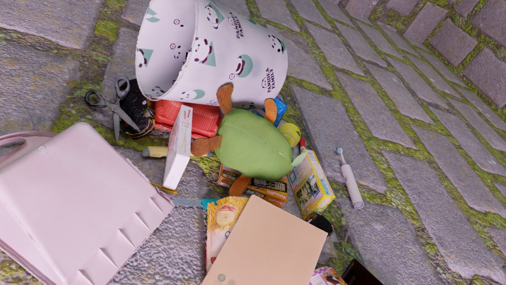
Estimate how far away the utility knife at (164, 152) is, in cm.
75.5
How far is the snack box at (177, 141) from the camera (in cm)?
69.3
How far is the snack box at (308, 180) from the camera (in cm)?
80.7
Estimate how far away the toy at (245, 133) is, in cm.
73.1
